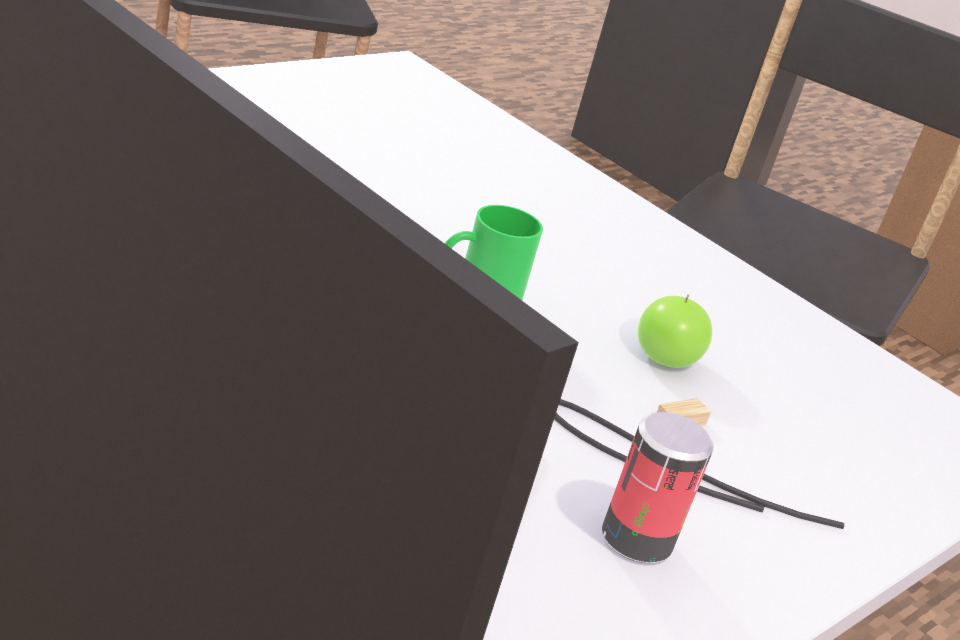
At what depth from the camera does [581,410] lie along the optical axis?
4.367 feet

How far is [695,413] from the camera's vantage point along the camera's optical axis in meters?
1.352

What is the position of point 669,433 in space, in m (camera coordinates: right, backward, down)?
(0.160, -1.115, 0.096)

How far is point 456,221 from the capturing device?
164.0 centimetres

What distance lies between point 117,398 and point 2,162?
190mm

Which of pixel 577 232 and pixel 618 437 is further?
pixel 577 232

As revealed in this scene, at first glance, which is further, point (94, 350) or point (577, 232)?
point (577, 232)

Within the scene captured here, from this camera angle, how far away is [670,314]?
1.415 m

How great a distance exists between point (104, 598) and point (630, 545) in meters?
0.450

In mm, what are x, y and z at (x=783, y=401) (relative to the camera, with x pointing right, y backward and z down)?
(333, -1451, 90)

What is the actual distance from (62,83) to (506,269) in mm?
660

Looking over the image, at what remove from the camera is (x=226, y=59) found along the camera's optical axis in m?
3.680

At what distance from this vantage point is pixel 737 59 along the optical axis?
333.7 cm

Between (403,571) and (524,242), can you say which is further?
(524,242)

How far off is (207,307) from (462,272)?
0.208 m

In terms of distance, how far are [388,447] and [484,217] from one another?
80.5 centimetres

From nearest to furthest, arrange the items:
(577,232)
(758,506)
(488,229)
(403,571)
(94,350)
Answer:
(403,571), (94,350), (758,506), (488,229), (577,232)

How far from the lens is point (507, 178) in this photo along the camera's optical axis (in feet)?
5.860

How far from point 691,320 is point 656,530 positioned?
343mm

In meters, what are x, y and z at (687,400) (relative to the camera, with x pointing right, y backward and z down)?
(0.215, -1.370, 0.084)

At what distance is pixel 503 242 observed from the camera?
1390 mm

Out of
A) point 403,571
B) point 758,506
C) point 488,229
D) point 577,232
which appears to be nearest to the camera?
point 403,571

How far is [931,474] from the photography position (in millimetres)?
1393
